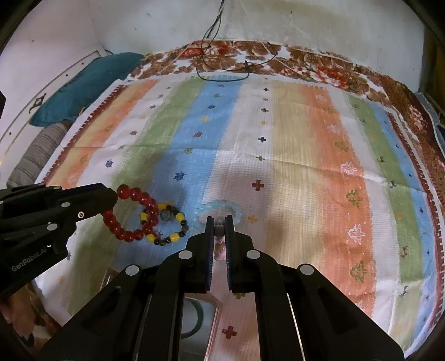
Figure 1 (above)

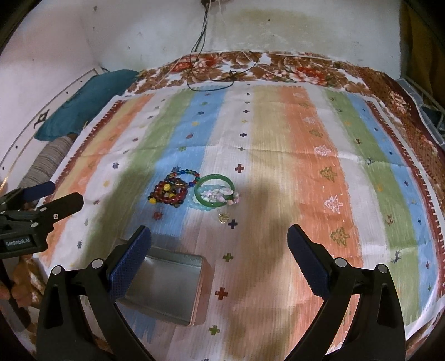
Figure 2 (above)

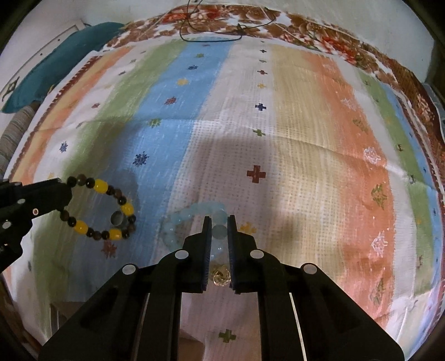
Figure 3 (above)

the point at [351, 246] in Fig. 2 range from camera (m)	0.21
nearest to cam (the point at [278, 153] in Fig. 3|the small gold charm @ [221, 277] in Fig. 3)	small gold charm @ [221, 277] in Fig. 3
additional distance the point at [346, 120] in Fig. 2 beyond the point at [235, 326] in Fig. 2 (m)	0.25
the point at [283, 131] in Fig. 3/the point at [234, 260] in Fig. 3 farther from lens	point at [283, 131] in Fig. 3
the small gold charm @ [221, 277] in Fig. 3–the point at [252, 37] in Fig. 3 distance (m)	0.60
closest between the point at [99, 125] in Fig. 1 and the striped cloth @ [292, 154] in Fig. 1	striped cloth @ [292, 154] in Fig. 1
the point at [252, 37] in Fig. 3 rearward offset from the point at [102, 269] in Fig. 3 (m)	0.25
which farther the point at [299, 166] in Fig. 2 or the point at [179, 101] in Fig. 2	point at [179, 101] in Fig. 2
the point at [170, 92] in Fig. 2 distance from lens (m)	0.65
